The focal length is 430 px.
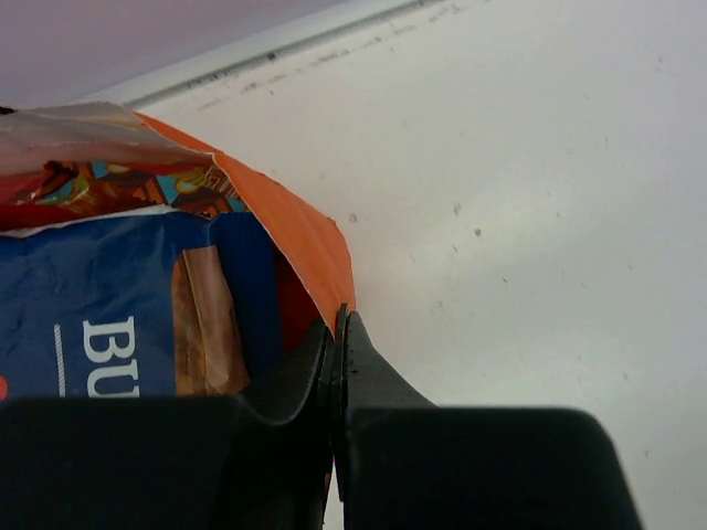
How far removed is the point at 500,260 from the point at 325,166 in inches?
6.81

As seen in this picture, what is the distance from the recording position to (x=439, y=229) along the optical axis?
37.3 cm

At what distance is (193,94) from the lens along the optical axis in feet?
1.264

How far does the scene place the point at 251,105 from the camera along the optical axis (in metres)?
0.383

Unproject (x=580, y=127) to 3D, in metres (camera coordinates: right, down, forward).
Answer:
(0.192, -0.123, 0.372)

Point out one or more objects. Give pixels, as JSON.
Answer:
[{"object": "blue packet", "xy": [99, 320]}]

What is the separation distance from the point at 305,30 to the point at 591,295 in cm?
34.5

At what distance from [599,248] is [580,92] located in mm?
138

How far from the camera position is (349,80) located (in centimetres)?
38.1

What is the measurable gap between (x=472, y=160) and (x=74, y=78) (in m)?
0.359

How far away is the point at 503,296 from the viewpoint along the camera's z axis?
36.9cm

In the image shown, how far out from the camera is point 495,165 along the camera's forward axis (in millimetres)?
373

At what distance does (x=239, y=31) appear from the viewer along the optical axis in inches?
15.12

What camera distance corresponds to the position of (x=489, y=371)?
1.203 ft

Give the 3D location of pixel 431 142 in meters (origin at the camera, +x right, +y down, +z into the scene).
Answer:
(0.062, -0.110, 0.376)
